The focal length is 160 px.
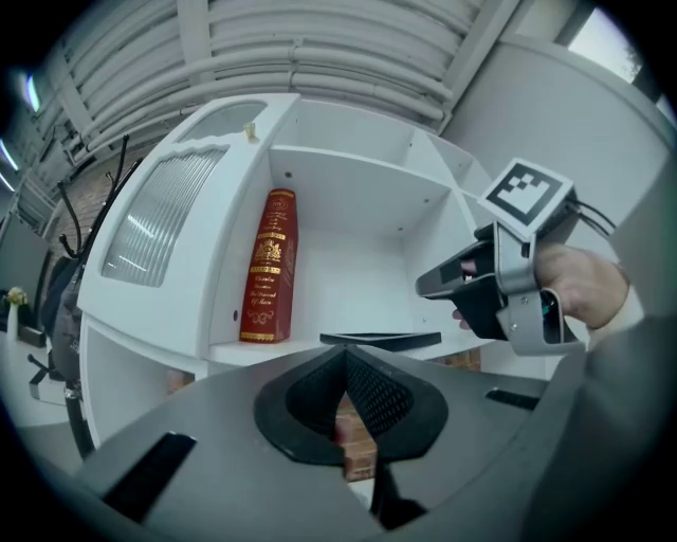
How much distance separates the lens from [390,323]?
41.1cm

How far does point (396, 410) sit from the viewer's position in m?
0.06

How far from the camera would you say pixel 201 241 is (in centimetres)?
13.3

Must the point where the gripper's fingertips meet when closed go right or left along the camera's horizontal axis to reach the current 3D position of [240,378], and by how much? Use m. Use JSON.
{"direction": "left", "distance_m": 0.054}

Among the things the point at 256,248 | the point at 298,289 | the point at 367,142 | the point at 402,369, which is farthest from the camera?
the point at 367,142

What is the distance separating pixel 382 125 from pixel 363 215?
0.33 meters

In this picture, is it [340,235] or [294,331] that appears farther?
[340,235]

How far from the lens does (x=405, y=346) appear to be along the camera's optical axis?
15.6 centimetres

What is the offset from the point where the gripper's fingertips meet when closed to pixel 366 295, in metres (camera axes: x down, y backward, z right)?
(0.015, -0.314, 0.062)

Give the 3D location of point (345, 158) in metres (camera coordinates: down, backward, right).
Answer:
(-0.198, -0.246, 0.008)

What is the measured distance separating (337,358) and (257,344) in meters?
0.14

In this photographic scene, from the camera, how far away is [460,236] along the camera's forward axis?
276 mm

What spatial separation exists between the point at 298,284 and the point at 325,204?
8.20 inches

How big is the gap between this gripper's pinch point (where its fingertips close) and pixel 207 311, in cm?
13.4

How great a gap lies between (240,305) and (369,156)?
612 mm

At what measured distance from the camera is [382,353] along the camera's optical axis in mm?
95

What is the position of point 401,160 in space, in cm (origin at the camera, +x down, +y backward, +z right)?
(-41.1, -50.4, 22.6)

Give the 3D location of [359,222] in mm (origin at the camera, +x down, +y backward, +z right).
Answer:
(-132, -429, 51)

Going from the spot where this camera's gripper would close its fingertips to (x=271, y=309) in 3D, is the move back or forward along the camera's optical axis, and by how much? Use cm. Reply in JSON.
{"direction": "forward", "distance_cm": 10.0}

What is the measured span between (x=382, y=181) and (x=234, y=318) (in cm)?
34.7

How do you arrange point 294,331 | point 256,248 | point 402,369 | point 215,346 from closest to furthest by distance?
point 402,369
point 215,346
point 256,248
point 294,331

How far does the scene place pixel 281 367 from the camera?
0.240 ft

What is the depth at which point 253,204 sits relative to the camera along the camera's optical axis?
0.697 feet

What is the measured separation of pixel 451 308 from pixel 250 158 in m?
0.45

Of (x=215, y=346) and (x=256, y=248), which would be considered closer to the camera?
(x=215, y=346)

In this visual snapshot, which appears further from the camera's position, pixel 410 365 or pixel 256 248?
pixel 256 248

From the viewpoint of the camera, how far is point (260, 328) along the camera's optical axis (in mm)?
198
